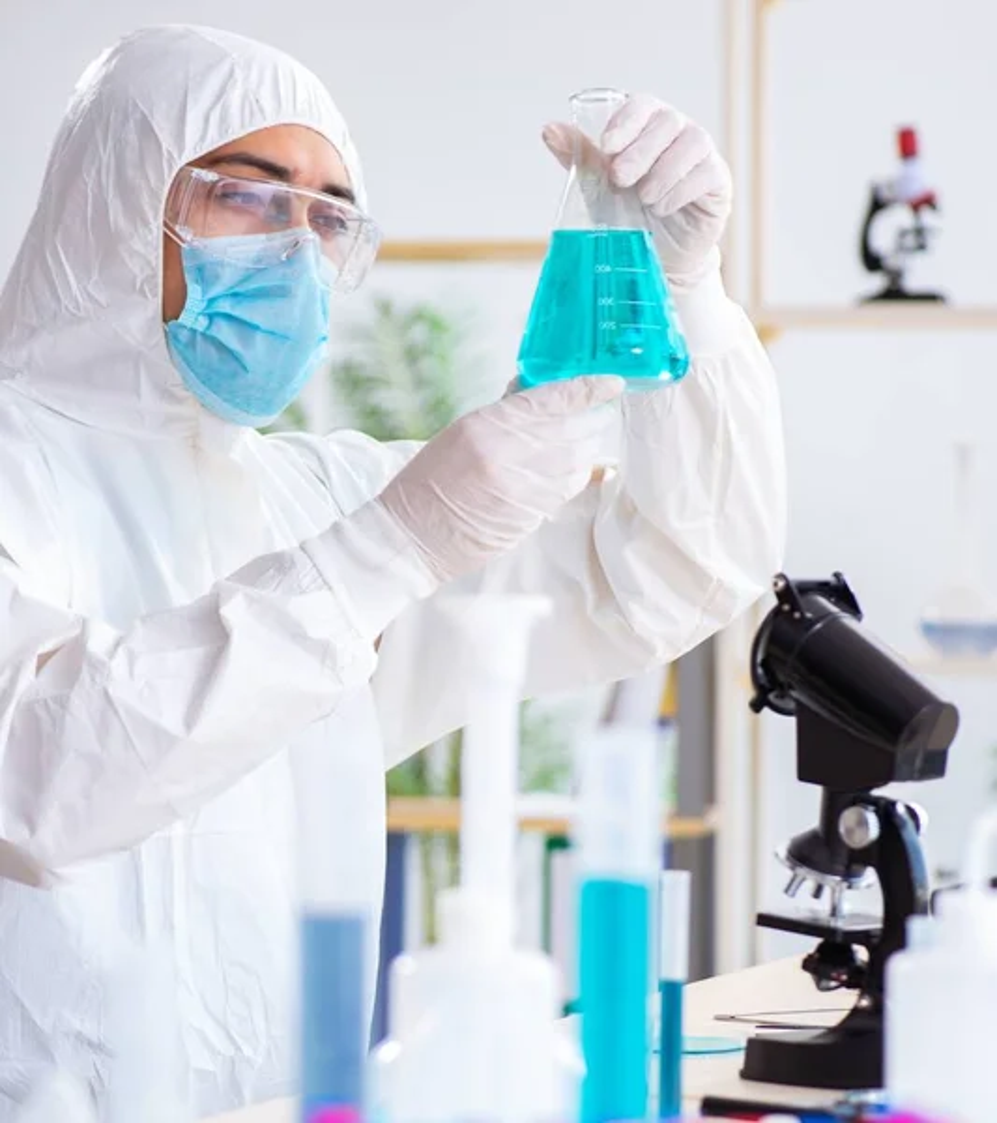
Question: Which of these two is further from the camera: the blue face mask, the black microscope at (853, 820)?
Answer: the blue face mask

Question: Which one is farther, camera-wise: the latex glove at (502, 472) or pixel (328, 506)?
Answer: pixel (328, 506)

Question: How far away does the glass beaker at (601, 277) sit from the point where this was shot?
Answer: 1.66 m

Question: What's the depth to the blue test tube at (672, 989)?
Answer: 1.53 m

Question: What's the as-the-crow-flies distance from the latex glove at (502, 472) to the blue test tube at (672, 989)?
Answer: 0.35 m

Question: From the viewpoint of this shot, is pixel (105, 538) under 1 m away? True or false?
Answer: false

